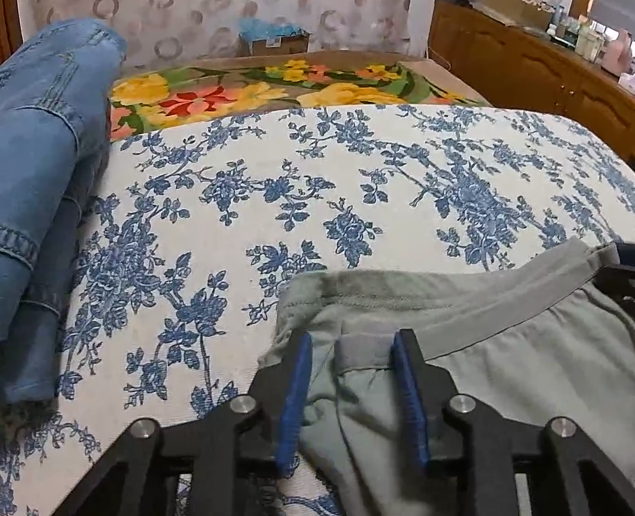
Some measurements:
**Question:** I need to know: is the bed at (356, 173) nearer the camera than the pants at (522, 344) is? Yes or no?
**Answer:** No.

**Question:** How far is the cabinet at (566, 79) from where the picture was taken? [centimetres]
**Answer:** 96 cm.

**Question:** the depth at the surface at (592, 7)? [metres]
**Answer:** 0.94 m.

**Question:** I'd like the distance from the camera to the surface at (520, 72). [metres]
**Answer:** 1.19 m.

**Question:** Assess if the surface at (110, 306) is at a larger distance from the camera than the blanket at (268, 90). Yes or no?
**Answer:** No.

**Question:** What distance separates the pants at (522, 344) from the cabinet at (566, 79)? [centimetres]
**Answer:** 145 cm.

